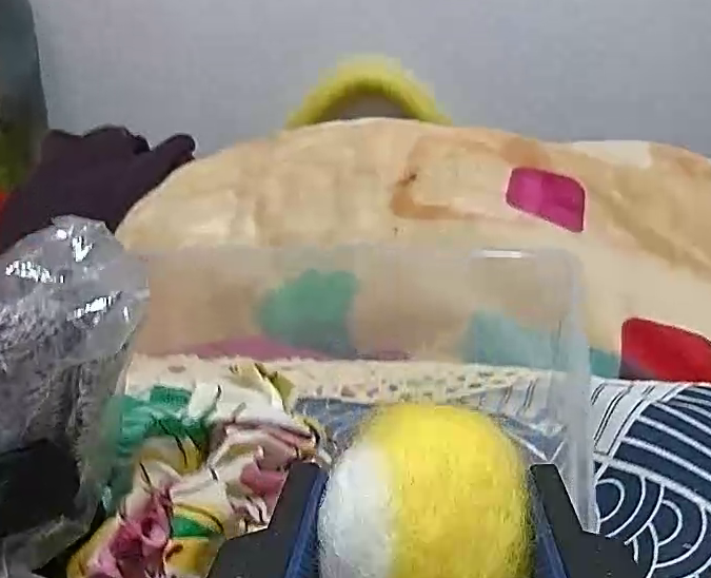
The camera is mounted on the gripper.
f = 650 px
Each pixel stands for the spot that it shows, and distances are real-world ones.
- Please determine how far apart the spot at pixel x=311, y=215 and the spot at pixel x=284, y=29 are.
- 941 mm.
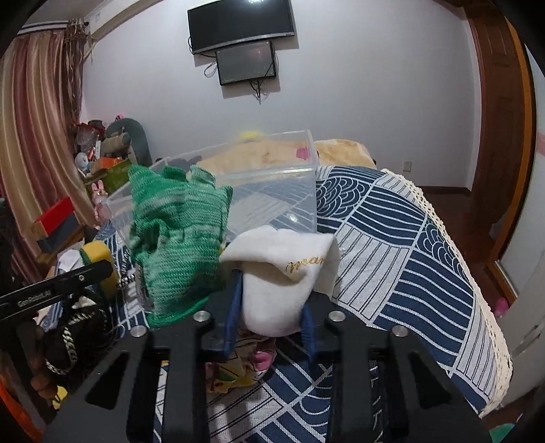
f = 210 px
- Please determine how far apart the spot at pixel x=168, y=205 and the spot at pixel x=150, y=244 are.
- 28 mm.
